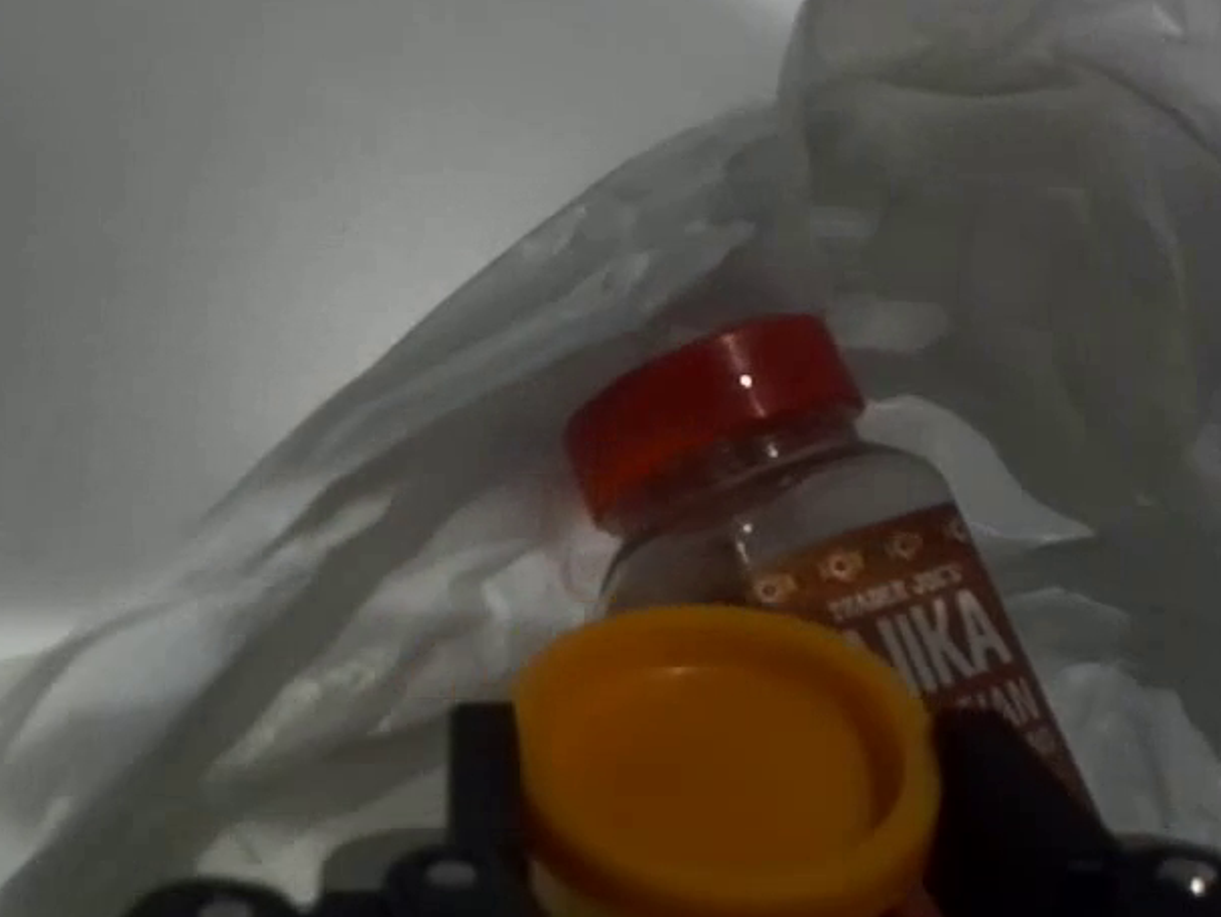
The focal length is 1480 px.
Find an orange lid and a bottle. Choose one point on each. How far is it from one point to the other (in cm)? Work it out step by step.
Orange lid: pixel (728, 770), depth ~ 15.9 cm
Bottle: pixel (782, 518), depth ~ 18.7 cm
Offset across the image ~ 3.1 cm
Depth offset = 18.7 - 15.9 = 2.8 cm
Total distance = sqrt(offset across the image**2 + depth offset**2) = sqrt(3.1**2 + 2.8**2) = 4.2 cm
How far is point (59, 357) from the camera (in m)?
0.232
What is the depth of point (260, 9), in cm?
25.1
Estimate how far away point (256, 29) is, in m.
0.250
